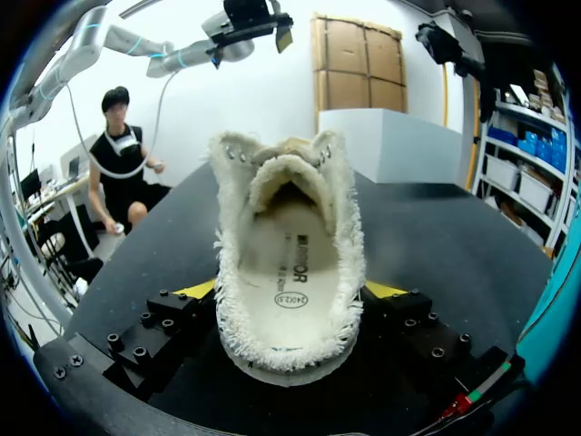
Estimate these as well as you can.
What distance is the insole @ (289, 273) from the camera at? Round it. 4in.
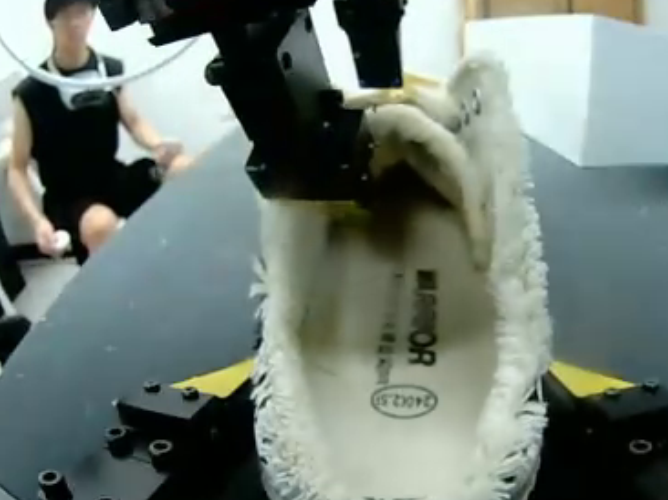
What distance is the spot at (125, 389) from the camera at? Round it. 5in.
